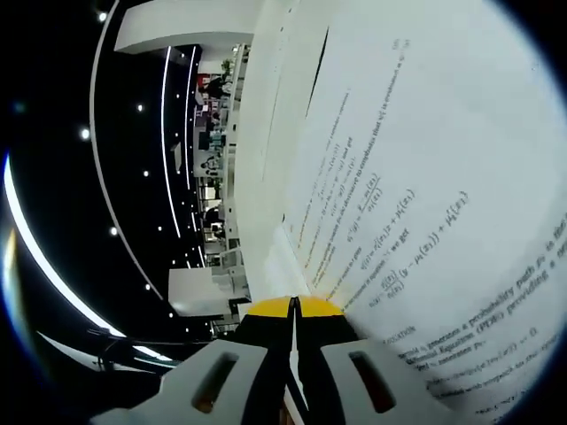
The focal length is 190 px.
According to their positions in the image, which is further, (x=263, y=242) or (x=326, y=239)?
(x=263, y=242)

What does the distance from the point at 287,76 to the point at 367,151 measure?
16.5cm

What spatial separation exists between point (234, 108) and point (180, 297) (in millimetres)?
4117

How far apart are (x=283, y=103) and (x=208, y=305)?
15.639 feet

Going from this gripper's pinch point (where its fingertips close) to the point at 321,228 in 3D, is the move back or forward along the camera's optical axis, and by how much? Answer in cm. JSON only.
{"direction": "back", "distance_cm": 2.8}

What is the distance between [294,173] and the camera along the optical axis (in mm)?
133

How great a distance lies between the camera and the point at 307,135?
0.108m

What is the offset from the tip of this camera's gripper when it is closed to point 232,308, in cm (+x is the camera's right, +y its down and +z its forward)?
(-148.7, 227.8, 403.4)

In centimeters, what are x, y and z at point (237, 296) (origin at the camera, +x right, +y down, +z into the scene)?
(-123.7, 185.8, 394.1)

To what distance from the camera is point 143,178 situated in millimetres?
3203

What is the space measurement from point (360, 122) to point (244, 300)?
4.655 metres

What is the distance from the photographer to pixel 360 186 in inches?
2.62

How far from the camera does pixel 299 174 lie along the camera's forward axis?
0.122m

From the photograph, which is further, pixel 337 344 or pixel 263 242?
pixel 263 242

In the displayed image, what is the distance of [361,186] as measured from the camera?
65 millimetres

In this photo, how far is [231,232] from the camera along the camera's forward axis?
2732 millimetres

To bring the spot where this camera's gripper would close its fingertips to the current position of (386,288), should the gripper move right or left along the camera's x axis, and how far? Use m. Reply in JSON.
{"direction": "right", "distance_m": 0.029}

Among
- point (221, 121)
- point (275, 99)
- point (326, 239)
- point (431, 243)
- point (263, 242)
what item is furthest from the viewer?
point (221, 121)

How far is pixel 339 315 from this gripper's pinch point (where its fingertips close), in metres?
0.050

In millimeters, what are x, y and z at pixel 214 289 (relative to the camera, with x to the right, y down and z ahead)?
(-1781, 1723, 3869)

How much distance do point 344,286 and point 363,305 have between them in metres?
0.015

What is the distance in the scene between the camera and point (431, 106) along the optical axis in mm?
33

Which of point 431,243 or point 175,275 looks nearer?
point 431,243

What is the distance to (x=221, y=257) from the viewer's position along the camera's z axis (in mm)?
3023

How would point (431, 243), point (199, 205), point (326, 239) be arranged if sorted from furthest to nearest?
point (199, 205), point (326, 239), point (431, 243)

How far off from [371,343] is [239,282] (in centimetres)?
406.4

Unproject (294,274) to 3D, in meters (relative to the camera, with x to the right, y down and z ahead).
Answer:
(0.003, 0.046, 0.144)
